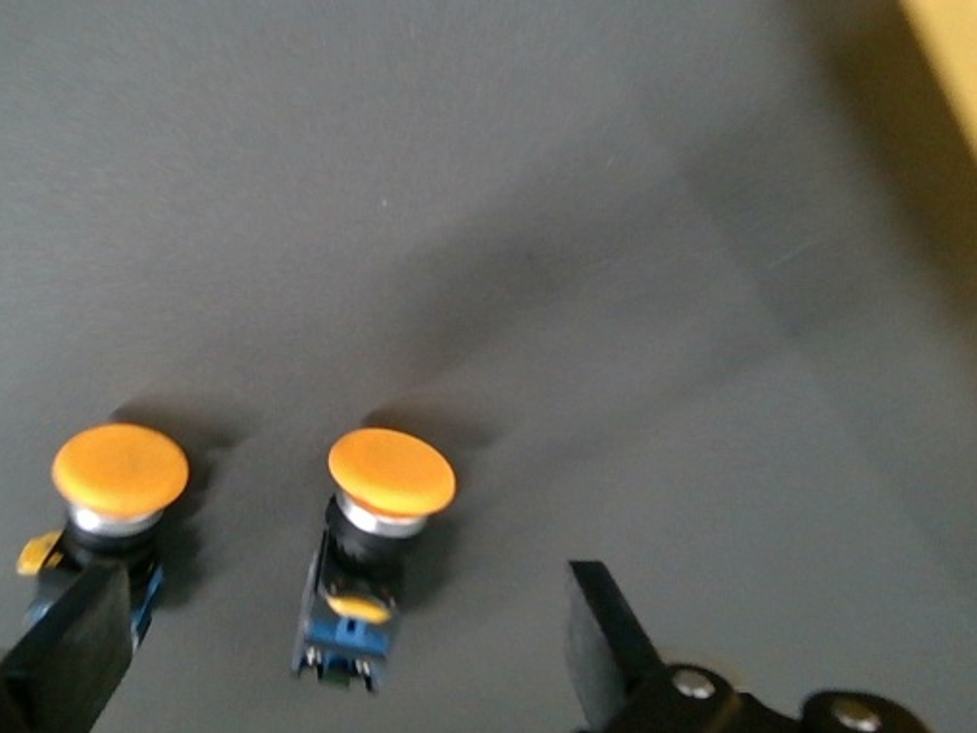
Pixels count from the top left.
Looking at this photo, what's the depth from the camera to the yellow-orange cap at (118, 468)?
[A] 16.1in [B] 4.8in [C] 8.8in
C

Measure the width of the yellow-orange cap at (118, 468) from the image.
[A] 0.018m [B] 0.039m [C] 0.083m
B

